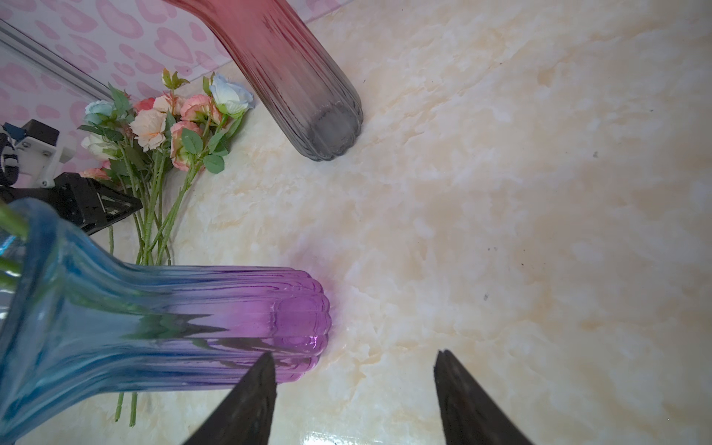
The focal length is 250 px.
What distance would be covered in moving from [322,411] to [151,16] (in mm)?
709

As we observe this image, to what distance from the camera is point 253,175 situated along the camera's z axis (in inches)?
15.40

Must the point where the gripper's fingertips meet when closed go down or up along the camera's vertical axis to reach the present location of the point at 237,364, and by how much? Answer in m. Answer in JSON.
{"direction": "down", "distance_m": 0.043}

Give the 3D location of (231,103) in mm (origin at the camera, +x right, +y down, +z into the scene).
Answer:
(-204, -188, 416)

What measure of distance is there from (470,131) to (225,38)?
0.243 m

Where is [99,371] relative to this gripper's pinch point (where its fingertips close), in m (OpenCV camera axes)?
(-0.110, 0.010, 0.015)

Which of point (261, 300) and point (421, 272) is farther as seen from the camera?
point (421, 272)

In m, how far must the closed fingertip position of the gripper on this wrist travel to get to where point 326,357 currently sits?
0.186

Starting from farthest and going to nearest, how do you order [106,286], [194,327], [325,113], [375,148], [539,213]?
[375,148] → [325,113] → [539,213] → [194,327] → [106,286]

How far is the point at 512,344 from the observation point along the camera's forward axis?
0.201m

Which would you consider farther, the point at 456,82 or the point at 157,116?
the point at 157,116

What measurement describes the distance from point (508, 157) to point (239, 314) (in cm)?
27.0

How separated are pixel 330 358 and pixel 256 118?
37.5cm

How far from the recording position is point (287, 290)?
223 millimetres

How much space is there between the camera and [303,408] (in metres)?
0.254

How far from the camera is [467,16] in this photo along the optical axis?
1.023 feet

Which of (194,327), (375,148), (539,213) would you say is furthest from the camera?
(375,148)

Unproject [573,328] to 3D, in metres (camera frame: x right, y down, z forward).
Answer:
(0.166, 0.074, 0.188)

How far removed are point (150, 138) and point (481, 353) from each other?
558 mm

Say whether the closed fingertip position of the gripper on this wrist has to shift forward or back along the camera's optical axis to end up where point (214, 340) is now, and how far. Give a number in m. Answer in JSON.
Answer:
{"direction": "forward", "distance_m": 0.066}

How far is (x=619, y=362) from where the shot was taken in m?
0.174

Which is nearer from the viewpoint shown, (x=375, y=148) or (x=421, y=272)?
(x=421, y=272)

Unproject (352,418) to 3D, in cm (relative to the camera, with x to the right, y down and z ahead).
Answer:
(-0.1, 17.0, 23.2)

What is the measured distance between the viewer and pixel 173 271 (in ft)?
0.523

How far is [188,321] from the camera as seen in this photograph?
0.489 feet

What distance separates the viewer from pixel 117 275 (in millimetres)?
122

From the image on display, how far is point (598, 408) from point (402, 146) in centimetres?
26.3
